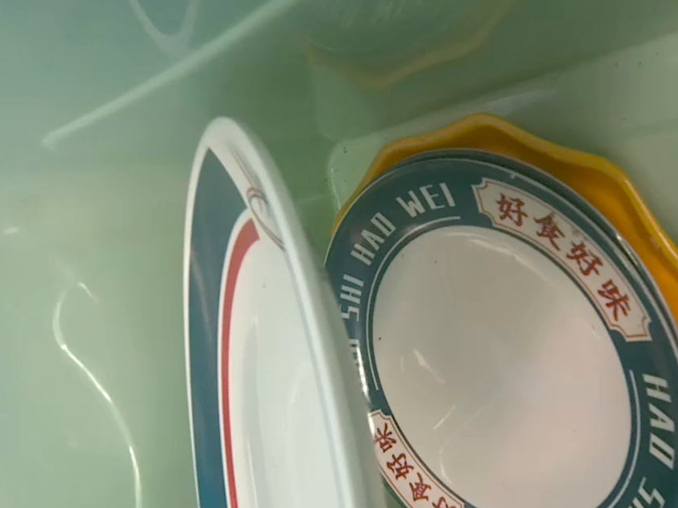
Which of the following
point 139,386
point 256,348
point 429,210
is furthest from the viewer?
point 139,386

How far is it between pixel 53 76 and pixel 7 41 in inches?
0.83

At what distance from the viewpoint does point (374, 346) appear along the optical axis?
0.262 metres

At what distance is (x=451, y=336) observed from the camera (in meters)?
0.228

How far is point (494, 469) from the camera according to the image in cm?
22.1

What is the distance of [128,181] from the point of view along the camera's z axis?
236mm

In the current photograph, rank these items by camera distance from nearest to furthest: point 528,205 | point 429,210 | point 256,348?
point 256,348, point 528,205, point 429,210

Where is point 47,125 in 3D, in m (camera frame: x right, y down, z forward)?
(-0.092, -0.038, 0.181)

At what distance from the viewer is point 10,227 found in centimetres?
21.5

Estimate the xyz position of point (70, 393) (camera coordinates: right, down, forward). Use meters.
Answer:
(-0.115, 0.057, 0.232)

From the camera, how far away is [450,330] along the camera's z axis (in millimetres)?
229

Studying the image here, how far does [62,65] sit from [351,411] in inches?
4.75

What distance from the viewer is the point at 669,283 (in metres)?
0.167

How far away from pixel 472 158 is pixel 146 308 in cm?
15.7

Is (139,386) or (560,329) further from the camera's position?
(139,386)

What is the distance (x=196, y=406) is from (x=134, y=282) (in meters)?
0.076

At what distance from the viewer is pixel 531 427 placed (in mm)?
205

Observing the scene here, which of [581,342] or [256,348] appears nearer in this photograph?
[256,348]

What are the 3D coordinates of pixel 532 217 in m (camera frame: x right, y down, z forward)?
(0.067, -0.011, 0.182)

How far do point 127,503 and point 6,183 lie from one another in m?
0.139

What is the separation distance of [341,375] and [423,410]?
0.185 meters

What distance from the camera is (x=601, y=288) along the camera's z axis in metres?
0.171

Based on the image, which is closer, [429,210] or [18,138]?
[18,138]
